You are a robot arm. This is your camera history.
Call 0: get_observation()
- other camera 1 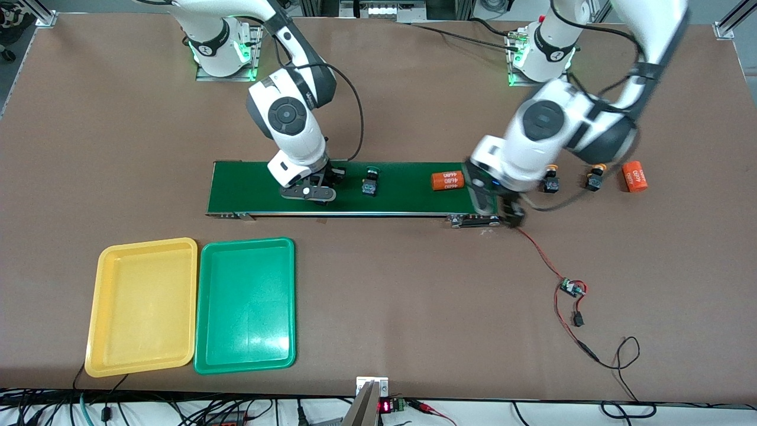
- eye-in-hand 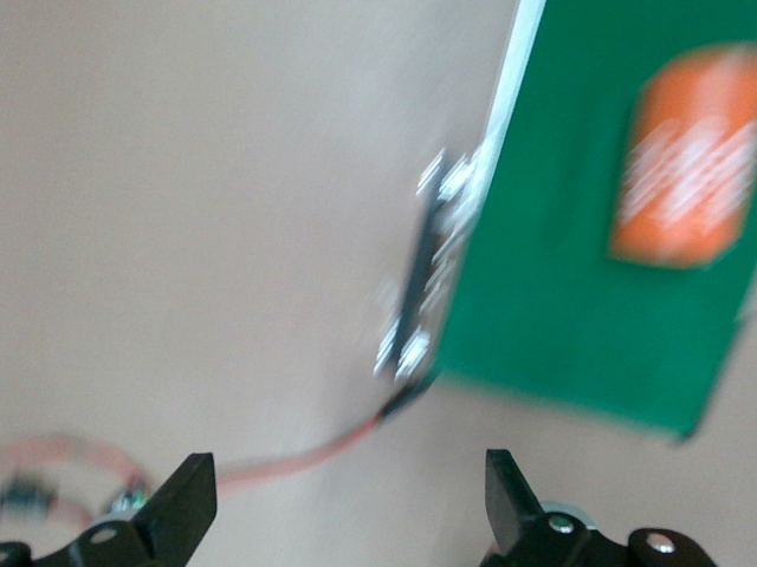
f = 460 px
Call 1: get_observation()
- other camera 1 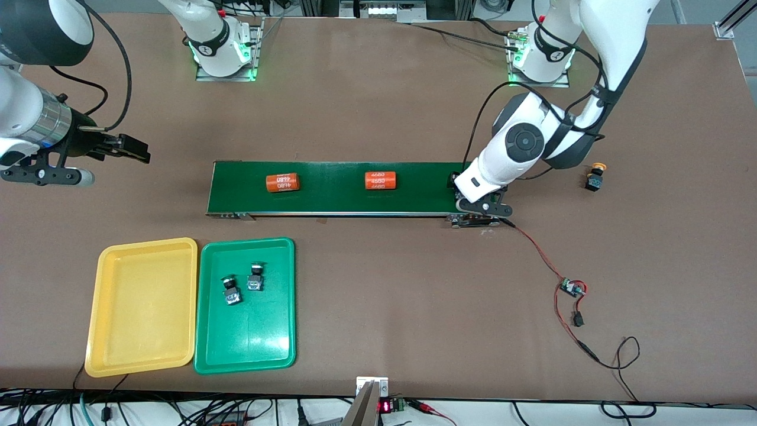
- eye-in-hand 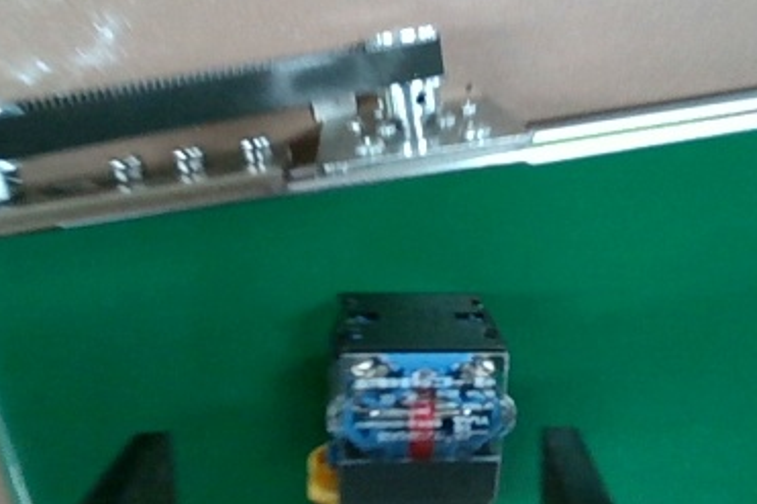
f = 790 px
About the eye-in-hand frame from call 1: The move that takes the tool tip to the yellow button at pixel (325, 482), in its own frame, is 7 millimeters left, 6 millimeters down and 2 millimeters forward.
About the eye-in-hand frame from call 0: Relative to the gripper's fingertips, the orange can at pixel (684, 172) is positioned 154 millimeters right, 113 millimeters up and 62 millimeters forward.
